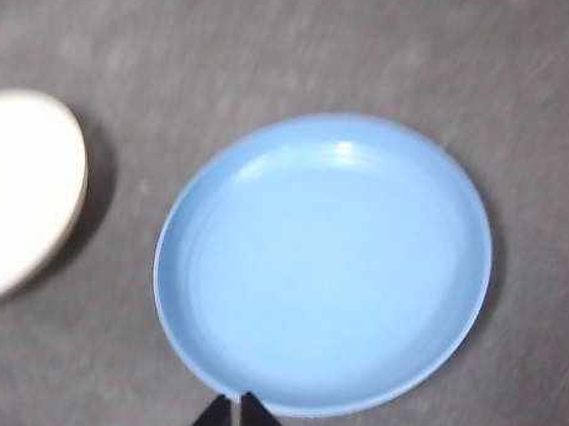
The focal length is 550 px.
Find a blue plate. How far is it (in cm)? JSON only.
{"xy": [323, 259], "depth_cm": 35.1}
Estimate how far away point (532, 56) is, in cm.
37.9
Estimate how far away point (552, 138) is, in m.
0.350
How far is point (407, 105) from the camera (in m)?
0.391
